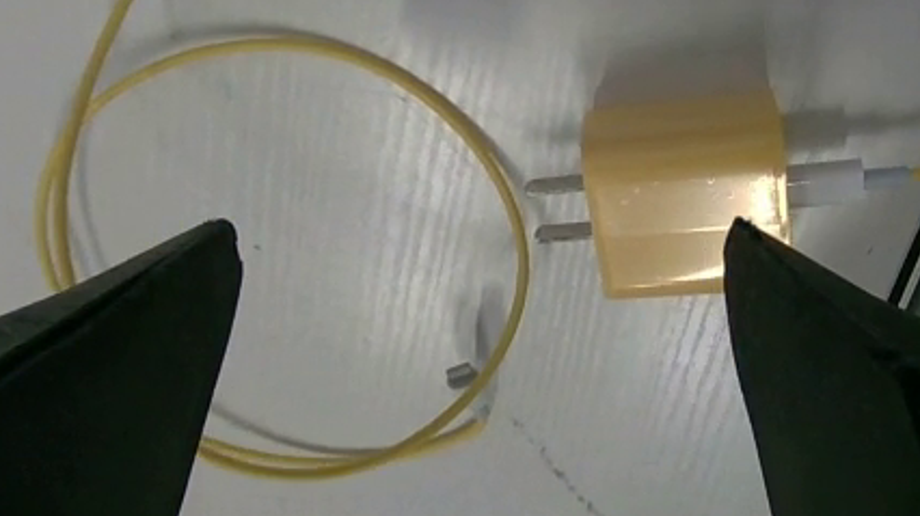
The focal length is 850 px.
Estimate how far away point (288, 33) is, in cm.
20.8
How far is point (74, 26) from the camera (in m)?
0.217
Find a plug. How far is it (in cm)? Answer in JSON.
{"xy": [674, 169], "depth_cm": 17.8}
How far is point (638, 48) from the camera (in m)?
0.194
